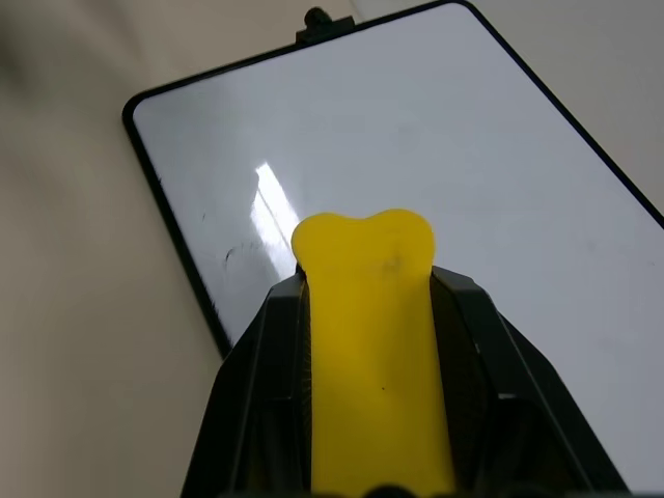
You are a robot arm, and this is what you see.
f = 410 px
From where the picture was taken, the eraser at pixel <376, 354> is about 8.6 cm away.
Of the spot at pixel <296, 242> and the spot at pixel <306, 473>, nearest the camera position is the spot at pixel <306, 473>.
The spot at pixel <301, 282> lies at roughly 9.3 cm from the camera.
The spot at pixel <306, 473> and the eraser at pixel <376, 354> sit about 2.8 cm from each other.
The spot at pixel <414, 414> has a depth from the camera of 8.0 cm.
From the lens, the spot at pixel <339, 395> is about 8.3 cm away.
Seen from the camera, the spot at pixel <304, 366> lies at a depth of 6.8 cm.
